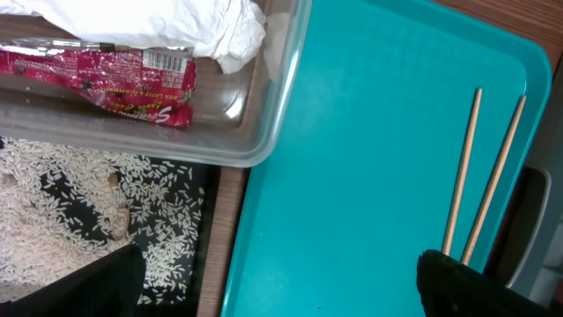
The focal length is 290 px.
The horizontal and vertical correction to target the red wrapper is 5 inches left and 1 inch up.
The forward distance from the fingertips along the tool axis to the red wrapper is 6 inches.
